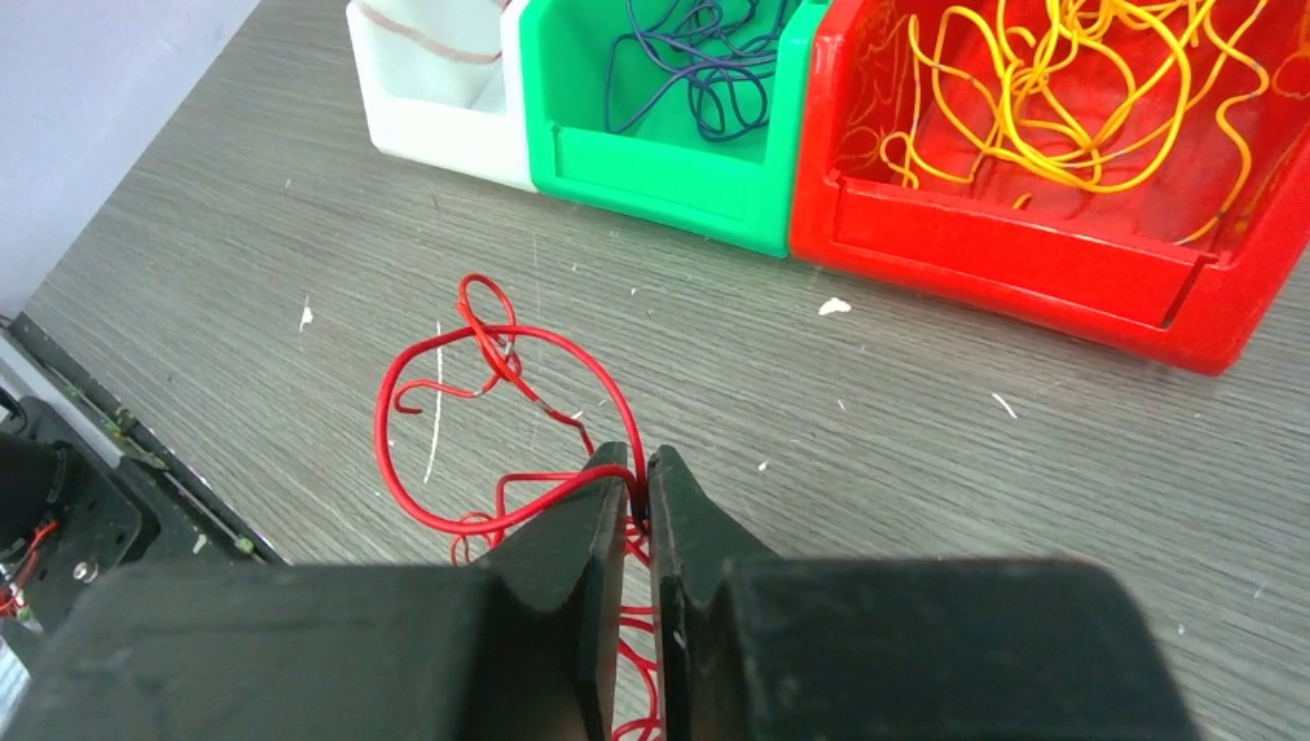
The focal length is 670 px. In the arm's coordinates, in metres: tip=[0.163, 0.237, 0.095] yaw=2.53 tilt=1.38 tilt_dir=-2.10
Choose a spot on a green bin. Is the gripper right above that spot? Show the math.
Green bin: at (702, 186)
Going straight down, the gripper lands at: (744, 545)
Error right in the image ≈ 0.008 m (as if seen from straight overhead; perspective puts the point's pixel left of the landing spot)
Error up in the image ≈ 0.114 m
Image right, in the arm's axes = (cos(yaw), sin(yaw)) = (cos(2.53), sin(2.53)) = (-0.819, 0.574)
Image up, in the arm's axes = (-sin(yaw), cos(yaw)) = (-0.574, -0.819)
Move = error right × image right + error up × image up = 0.008 × (-0.819, 0.574) + 0.114 × (-0.574, -0.819) = (-0.072, -0.089) m
Target = tip + move = (0.163, 0.237) + (-0.072, -0.089) = (0.091, 0.148) m
Distance to move = √((-0.072)² + (-0.089)²) = 0.114 m
Lined up (within 0.02 m)? 0.114 ≥ 0.02, so no
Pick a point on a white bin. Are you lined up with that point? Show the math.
White bin: at (430, 84)
Going straight down, the gripper lands at: (744, 545)
Error right in the image ≈ -0.139 m
Error up in the image ≈ 0.248 m
Image right, in the arm's axes = (cos(yaw), sin(yaw)) = (cos(2.53), sin(2.53)) = (-0.819, 0.574)
Image up, in the arm's axes = (-sin(yaw), cos(yaw)) = (-0.574, -0.819)
Move = error right × image right + error up × image up = -0.139 × (-0.819, 0.574) + 0.248 × (-0.574, -0.819) = (-0.029, -0.283) m
Target = tip + move = (0.163, 0.237) + (-0.029, -0.283) = (0.134, -0.046) m
Distance to move = √((-0.029)² + (-0.283)²) = 0.284 m
Lined up (within 0.02 m)? 0.284 ≥ 0.02, so no
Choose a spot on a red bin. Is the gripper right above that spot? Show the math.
Red bin: at (1071, 261)
Going straight down, the gripper lands at: (744, 545)
Error right in the image ≈ 0.105 m
Error up in the image ≈ 0.053 m
Image right, in the arm's axes = (cos(yaw), sin(yaw)) = (cos(2.53), sin(2.53)) = (-0.819, 0.574)
Image up, in the arm's axes = (-sin(yaw), cos(yaw)) = (-0.574, -0.819)
Move = error right × image right + error up × image up = 0.105 × (-0.819, 0.574) + 0.053 × (-0.574, -0.819) = (-0.116, 0.017) m
Target = tip + move = (0.163, 0.237) + (-0.116, 0.017) = (0.047, 0.254) m
Distance to move = √((-0.116)² + 0.017²) = 0.117 m
Lined up (within 0.02 m)? 0.117 ≥ 0.02, so no
